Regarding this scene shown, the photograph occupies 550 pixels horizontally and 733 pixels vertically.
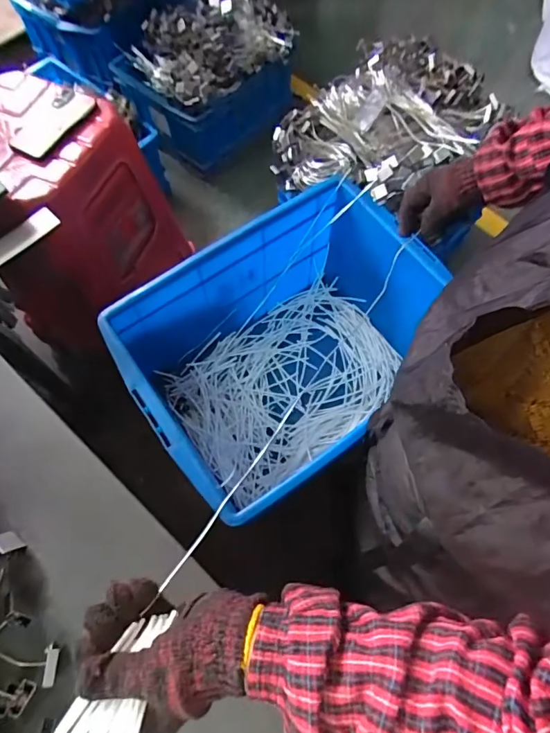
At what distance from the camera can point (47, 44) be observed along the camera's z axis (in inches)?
64.49

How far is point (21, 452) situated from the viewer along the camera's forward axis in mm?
528

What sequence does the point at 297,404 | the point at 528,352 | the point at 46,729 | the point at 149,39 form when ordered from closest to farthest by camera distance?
the point at 528,352 < the point at 46,729 < the point at 297,404 < the point at 149,39

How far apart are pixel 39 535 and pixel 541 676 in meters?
0.49

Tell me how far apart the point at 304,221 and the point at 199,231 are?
81.3 centimetres

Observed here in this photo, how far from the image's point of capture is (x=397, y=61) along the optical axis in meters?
1.16

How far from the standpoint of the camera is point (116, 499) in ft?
1.71

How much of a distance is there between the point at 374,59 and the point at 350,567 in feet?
4.03

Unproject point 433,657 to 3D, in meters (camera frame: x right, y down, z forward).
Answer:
(0.101, 0.185, 0.284)

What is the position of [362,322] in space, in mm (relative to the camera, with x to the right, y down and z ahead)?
(213, -107, 1088)

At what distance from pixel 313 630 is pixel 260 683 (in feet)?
0.17

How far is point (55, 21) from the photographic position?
1.55m

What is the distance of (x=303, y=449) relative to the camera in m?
0.95

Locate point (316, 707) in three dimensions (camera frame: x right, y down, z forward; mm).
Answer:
(26, 211, 277)

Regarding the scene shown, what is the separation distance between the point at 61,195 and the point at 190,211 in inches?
33.06

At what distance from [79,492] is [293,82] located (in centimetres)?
178.0

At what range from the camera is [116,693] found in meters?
0.32

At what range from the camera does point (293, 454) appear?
0.95 meters

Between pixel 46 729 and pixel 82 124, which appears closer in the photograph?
pixel 46 729

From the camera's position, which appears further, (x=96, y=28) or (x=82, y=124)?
(x=96, y=28)

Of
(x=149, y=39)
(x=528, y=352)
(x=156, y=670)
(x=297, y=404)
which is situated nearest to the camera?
(x=528, y=352)

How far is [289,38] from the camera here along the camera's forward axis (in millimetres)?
1612

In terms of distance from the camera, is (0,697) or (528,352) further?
(0,697)
